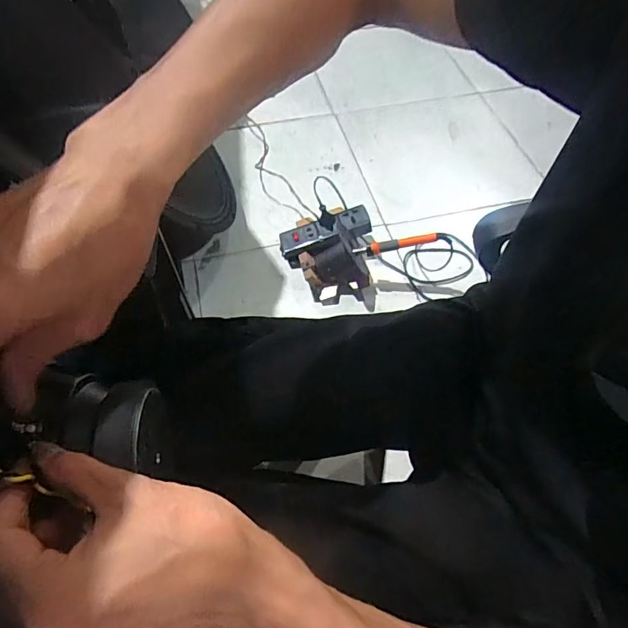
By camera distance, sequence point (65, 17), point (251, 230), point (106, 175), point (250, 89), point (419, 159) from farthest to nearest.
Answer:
point (419, 159) > point (251, 230) > point (65, 17) > point (250, 89) > point (106, 175)

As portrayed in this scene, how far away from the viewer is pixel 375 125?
1.079 metres

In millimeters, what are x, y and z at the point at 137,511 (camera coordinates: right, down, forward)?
(-76, 85, 196)

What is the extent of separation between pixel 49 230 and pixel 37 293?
2.7cm

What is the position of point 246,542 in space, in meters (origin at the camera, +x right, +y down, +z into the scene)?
(-0.030, 0.102, 0.203)

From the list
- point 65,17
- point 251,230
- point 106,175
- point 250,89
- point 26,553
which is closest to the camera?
point 26,553

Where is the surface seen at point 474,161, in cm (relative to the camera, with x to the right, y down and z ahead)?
(36.2, -34.4, 103.1)

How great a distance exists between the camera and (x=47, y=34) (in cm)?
31.5

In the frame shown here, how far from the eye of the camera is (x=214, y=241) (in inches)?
34.77

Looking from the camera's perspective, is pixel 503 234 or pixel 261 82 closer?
pixel 261 82

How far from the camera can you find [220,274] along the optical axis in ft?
2.798

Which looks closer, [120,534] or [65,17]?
[120,534]

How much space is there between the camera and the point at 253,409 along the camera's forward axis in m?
0.382

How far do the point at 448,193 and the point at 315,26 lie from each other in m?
0.743

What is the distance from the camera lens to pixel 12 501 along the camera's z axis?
200 millimetres

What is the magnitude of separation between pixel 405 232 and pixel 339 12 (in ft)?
2.156

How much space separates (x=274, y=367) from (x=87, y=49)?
0.279 meters

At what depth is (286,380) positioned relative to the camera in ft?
1.289

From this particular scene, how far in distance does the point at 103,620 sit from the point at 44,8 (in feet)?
1.195

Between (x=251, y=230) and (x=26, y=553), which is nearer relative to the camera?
(x=26, y=553)

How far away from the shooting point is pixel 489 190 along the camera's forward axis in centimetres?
96.7

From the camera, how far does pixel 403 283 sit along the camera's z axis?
850mm

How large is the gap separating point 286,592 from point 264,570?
0.049 feet
